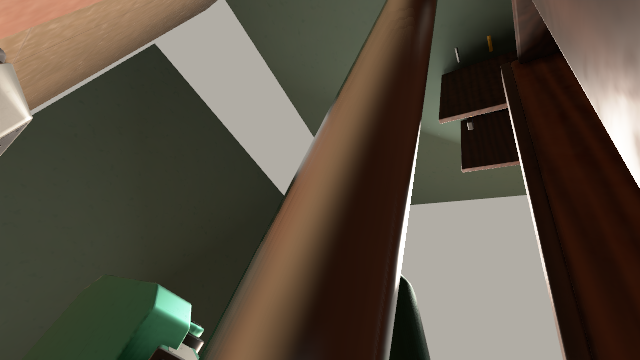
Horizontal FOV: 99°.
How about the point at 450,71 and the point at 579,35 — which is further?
the point at 450,71

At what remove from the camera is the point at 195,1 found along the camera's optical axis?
2409 millimetres

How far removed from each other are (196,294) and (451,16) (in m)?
3.722

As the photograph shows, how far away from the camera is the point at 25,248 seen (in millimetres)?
2178

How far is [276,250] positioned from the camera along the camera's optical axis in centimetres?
2.5

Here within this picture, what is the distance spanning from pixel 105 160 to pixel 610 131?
3406 mm

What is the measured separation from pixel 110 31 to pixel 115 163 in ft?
5.526

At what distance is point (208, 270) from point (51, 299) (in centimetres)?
142.4

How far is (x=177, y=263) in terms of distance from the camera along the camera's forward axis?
3.121 m

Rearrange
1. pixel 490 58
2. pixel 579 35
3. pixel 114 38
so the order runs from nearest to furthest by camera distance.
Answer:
pixel 579 35 → pixel 114 38 → pixel 490 58

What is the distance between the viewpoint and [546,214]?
1.804ft

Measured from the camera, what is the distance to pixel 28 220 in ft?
7.258

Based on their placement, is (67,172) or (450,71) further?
(67,172)

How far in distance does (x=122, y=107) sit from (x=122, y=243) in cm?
139.7

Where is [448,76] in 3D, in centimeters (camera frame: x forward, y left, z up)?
(226.5, -105.5, 85.0)

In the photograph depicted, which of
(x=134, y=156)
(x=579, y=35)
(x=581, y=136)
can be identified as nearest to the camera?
(x=579, y=35)

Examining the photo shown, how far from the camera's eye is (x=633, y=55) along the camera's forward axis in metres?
0.078

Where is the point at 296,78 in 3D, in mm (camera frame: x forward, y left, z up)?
(2806, 239, 1033)

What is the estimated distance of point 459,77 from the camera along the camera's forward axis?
2172 mm

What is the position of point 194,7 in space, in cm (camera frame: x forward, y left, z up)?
(269.8, 122.8, 168.7)

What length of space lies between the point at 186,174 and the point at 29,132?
1.365 metres

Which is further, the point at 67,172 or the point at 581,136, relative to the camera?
the point at 67,172

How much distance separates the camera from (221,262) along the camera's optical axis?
3.578 meters
